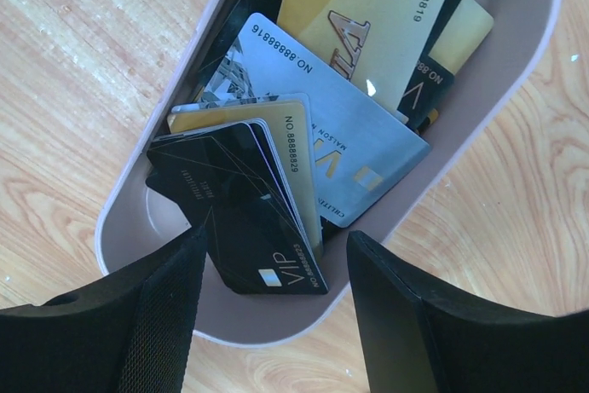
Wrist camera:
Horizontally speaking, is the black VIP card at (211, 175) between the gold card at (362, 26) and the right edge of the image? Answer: no
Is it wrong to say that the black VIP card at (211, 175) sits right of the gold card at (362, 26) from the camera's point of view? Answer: yes
